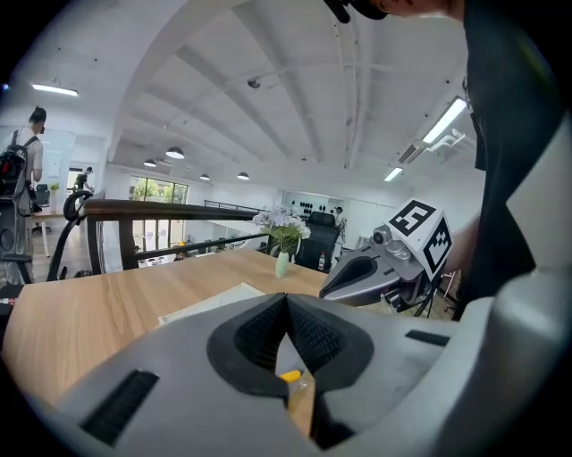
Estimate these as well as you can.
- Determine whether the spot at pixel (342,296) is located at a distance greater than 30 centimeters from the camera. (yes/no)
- No.
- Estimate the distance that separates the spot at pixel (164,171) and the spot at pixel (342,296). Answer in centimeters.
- ~704.1 centimeters
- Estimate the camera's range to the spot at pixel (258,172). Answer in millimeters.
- The spot at pixel (258,172) sits about 5873 millimeters away.
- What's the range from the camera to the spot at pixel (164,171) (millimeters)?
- It's 4297 millimeters away.
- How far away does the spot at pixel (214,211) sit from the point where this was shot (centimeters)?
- Around 76.4 centimeters.
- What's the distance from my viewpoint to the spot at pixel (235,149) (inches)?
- The spot at pixel (235,149) sits about 192.9 inches away.
